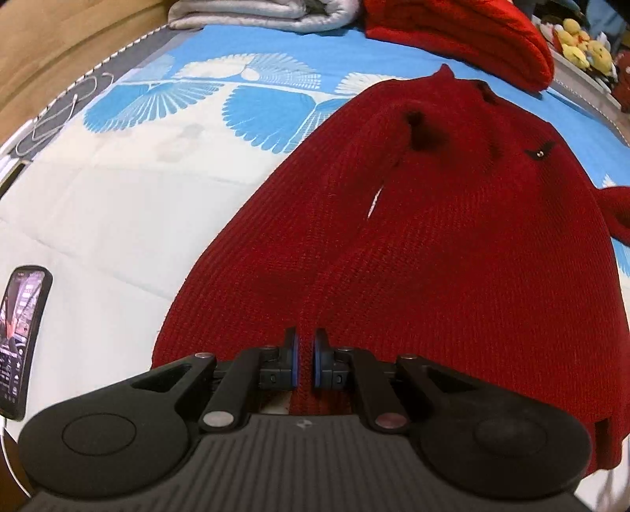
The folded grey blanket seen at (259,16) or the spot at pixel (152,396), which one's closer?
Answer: spot at pixel (152,396)
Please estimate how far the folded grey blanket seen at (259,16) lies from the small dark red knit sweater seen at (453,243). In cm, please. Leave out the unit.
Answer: 78.6
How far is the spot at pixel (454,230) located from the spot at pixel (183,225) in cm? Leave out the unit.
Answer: 23.2
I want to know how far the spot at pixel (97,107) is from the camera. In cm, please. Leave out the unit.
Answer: 38.3
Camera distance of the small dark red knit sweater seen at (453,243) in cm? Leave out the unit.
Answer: 18.7
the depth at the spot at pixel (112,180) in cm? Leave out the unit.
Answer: 28.6
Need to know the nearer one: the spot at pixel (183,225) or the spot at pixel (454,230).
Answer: spot at pixel (454,230)
